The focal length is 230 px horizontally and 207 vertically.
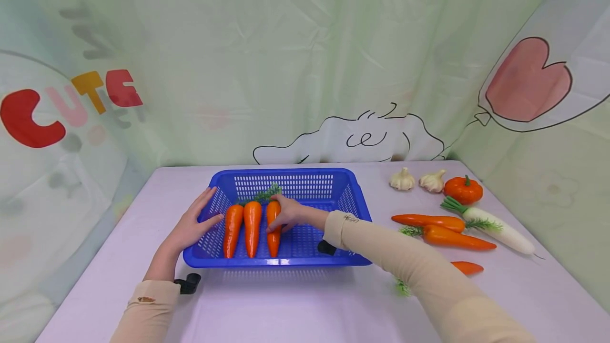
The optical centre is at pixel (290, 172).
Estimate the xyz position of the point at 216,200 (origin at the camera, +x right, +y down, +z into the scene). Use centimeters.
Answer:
(-17.4, 7.2, 53.3)

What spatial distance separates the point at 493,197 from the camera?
612 mm

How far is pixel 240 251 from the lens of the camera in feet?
1.667

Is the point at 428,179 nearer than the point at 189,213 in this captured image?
No

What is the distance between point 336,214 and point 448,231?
30.1 centimetres

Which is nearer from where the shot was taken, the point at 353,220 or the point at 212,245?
the point at 353,220

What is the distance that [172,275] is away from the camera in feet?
1.262

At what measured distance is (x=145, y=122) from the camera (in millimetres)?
645

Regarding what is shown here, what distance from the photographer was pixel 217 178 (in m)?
0.554

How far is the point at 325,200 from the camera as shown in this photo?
61.0 cm

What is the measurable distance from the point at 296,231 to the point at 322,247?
11.1cm

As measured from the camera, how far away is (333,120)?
25.20 inches

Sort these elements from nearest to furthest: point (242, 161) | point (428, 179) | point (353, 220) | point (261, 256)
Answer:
point (353, 220)
point (261, 256)
point (428, 179)
point (242, 161)

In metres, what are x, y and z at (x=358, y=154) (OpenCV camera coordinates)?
(0.213, -0.062, 0.723)

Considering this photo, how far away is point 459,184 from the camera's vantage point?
591 mm

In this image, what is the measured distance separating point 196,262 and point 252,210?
0.184 metres

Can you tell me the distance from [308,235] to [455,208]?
377 millimetres

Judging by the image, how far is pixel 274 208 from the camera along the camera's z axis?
540mm

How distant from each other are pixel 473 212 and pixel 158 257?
66.3 centimetres

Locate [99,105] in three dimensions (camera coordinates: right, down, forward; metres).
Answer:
(-0.445, -0.172, 0.531)

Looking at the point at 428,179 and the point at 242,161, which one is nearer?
the point at 428,179

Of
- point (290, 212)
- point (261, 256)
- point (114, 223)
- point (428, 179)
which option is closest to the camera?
point (290, 212)

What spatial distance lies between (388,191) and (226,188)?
44.4 cm
